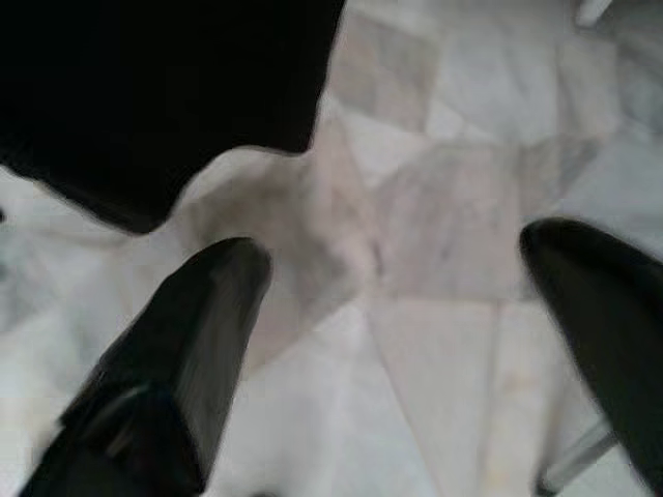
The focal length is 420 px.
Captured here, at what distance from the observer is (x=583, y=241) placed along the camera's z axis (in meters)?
0.084

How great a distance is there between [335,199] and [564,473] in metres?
0.534

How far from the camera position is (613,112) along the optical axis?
83.0 cm

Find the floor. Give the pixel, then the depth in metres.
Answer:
(435, 227), 0.740 metres

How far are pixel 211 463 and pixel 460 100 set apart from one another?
86.1 cm

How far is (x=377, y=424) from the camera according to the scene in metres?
0.607

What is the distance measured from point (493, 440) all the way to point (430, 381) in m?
0.121

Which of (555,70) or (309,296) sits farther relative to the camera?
(555,70)

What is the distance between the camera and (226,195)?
29.52 inches

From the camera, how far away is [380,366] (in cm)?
63.5

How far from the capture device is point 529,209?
76.8 centimetres

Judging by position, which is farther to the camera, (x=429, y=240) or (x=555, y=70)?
(x=555, y=70)

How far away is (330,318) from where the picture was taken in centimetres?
65.5

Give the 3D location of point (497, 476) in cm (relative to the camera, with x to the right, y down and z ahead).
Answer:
(23.8, 33.5, 59.5)

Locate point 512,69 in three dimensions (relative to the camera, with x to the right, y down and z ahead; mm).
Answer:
(367, -354, 846)

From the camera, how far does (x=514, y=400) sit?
63.3cm

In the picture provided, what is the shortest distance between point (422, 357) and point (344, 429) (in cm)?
15.8

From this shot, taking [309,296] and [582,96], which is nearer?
[309,296]
